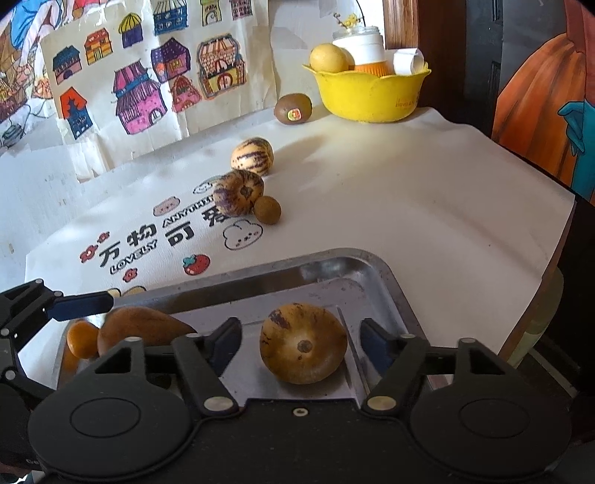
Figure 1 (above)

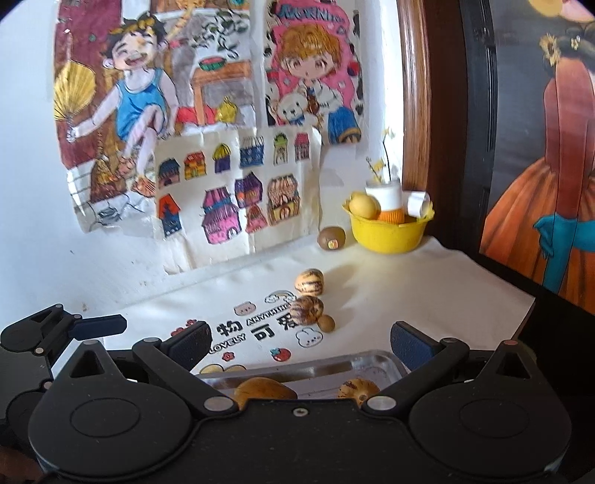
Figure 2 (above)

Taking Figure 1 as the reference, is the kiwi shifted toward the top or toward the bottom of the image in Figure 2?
Toward the bottom.
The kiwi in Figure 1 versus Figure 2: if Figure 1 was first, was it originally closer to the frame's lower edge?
No.
